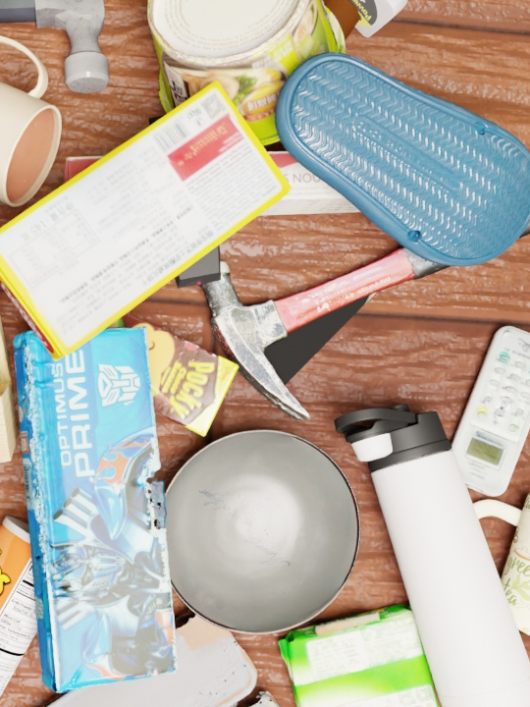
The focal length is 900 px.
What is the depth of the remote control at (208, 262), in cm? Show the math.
Opposite edges: (160, 116), (187, 286)
Actual size across the line of sight ≈ 12.3 cm
Size in the image = √((187 − 160)² + (286 − 116)²) = 172 px
Distance = focal length × actual size / size in the image = 900 × 12.3 / 172 = 64.4 cm
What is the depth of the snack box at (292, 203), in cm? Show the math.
Opposite edges: (65, 179), (320, 179)
Actual size across the line of sight ≈ 19.7 cm
Size in the image = 320 − 65 = 255 px
Distance = focal length × actual size / size in the image = 900 × 19.7 / 255 = 69.5 cm
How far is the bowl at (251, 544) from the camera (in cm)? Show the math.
Opposite edges: (262, 430), (262, 634)
Actual size across the line of sight ≈ 15.4 cm
Size in the image = 634 − 430 = 204 px
Distance = focal length × actual size / size in the image = 900 × 15.4 / 204 = 67.9 cm
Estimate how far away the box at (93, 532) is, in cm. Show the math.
Opposite edges: (82, 345), (112, 682)
Actual size across the line of sight ≈ 23.3 cm
Size in the image = √((112 − 82)² + (682 − 345)²) = 338 px
Distance = focal length × actual size / size in the image = 900 × 23.3 / 338 = 62.0 cm
